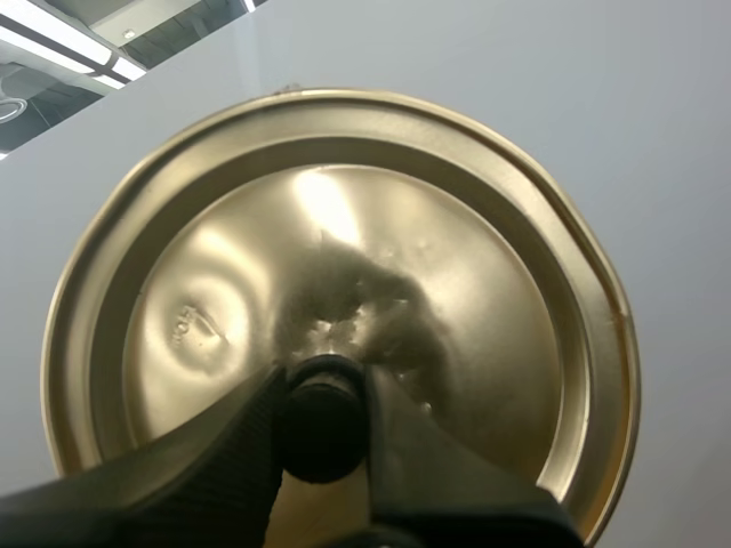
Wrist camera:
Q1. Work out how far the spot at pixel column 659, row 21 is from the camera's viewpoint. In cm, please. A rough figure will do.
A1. 39 cm or so.

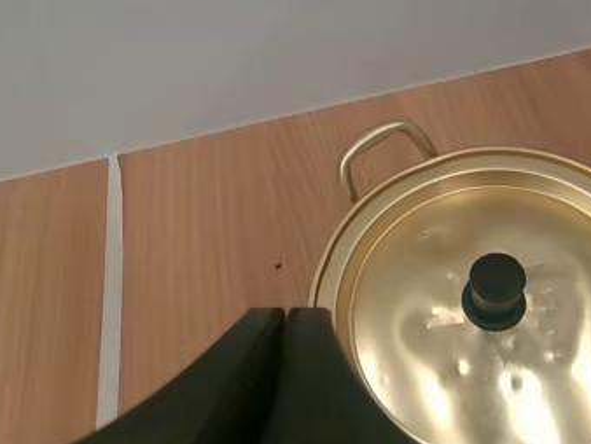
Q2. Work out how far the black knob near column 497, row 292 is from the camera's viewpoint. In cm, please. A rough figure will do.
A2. 28 cm or so.

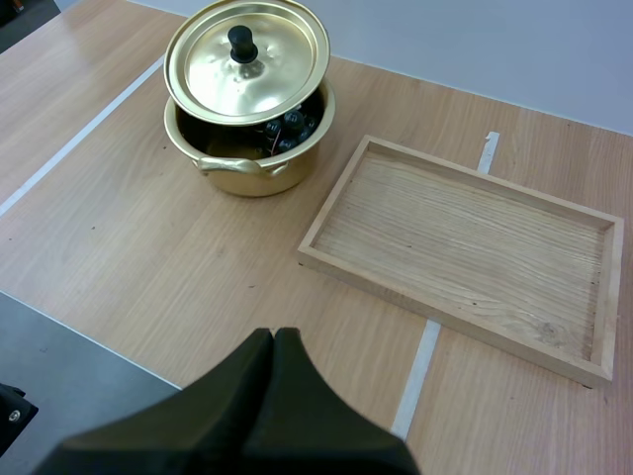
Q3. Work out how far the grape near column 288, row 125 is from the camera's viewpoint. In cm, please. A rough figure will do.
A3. 36 cm or so.

